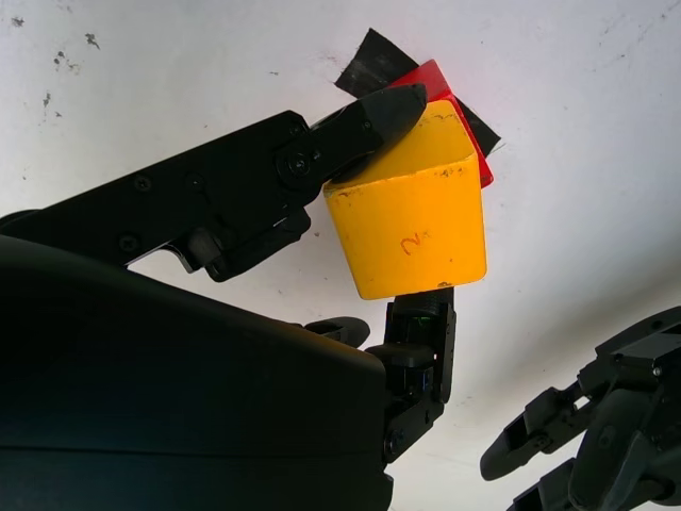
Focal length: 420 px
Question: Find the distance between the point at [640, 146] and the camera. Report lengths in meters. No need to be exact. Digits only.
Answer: 0.22

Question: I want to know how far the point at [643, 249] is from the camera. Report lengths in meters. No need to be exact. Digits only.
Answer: 0.27

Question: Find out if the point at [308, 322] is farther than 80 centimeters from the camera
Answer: nope

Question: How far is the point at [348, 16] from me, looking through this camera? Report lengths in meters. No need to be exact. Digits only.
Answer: 0.18

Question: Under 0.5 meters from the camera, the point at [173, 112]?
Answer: yep

